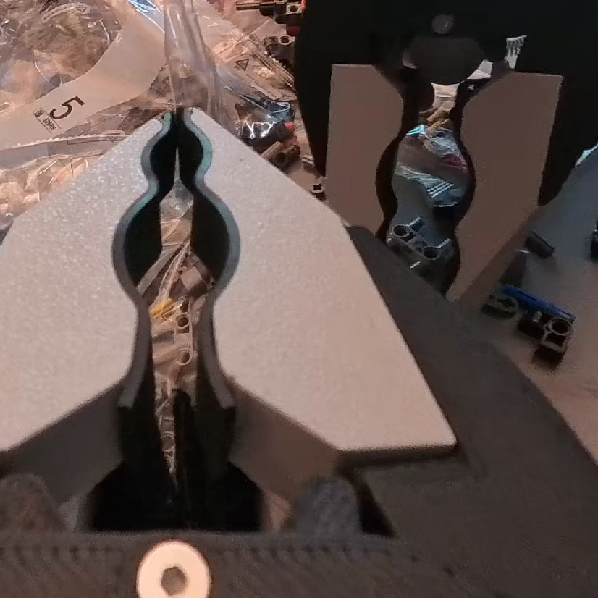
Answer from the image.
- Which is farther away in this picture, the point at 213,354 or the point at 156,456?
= point at 156,456
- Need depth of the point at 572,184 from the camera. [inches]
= 11.0
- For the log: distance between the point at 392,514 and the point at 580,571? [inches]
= 0.6
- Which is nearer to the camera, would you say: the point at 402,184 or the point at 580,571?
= point at 580,571
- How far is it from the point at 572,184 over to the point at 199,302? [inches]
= 6.7
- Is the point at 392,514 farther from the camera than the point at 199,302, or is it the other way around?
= point at 199,302
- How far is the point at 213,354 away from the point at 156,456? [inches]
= 5.9
